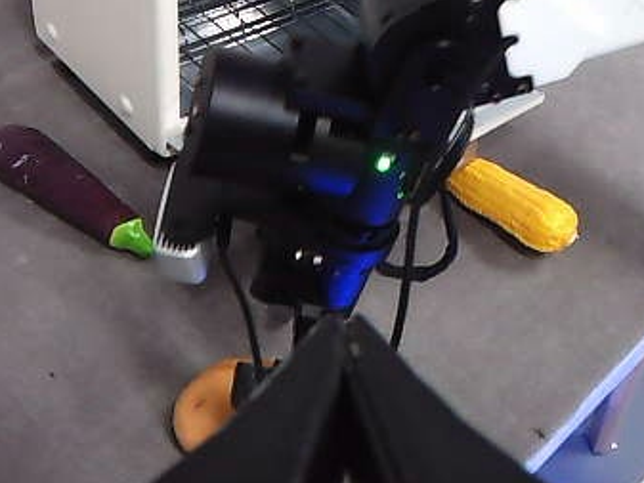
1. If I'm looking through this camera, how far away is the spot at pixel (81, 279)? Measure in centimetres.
64.5 centimetres
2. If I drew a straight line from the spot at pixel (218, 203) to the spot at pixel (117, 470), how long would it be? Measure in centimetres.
19.7 centimetres
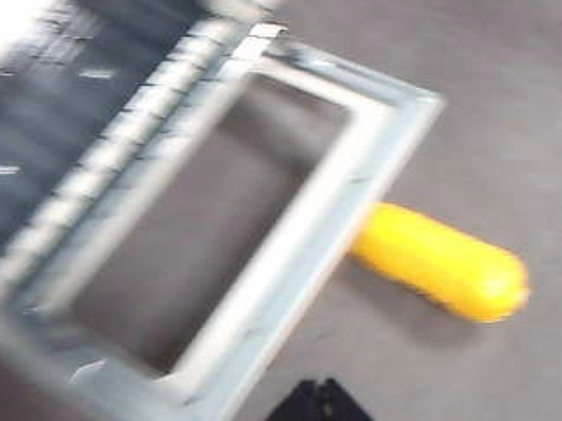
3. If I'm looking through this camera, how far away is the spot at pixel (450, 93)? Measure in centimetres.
60.8 centimetres
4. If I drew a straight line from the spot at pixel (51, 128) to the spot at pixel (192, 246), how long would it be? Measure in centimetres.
12.8 centimetres
